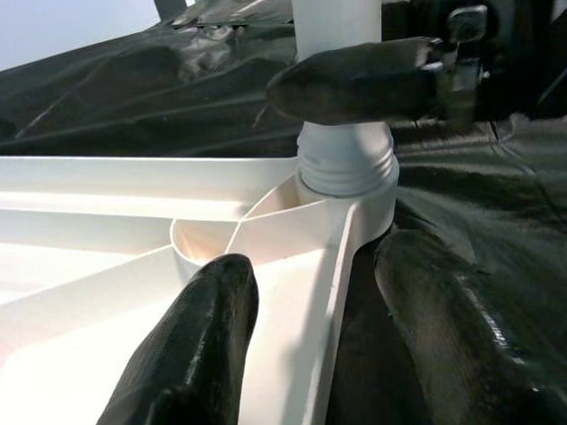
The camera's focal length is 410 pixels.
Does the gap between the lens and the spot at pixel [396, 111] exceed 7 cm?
Yep.
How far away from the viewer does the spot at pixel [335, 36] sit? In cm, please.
15.9 cm.
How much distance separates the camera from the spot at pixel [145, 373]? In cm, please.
5.9 cm.
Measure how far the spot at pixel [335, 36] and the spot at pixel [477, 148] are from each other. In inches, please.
5.5 in.
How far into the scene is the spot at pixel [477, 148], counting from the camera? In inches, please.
10.0 in.
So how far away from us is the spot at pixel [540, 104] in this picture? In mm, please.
149 mm.
